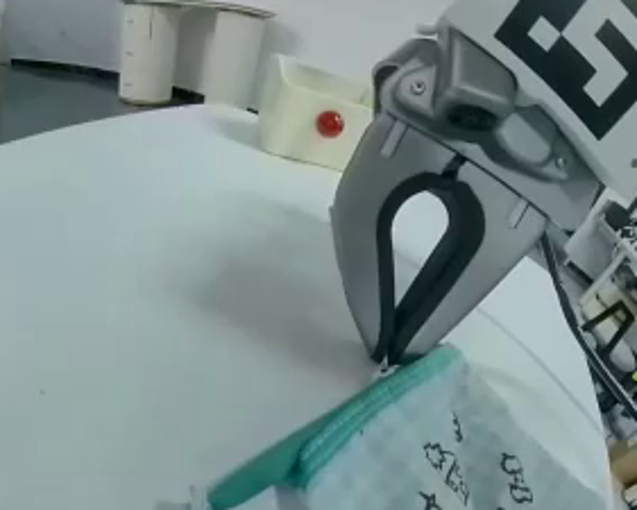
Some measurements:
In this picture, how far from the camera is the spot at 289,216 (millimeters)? 294 mm
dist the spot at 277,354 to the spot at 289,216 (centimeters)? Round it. 15 cm
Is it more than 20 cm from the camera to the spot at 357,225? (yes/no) no
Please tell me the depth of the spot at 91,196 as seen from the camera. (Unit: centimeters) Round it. 22 cm
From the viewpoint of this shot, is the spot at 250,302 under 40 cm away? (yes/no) yes
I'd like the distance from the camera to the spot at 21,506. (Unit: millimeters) 58 mm
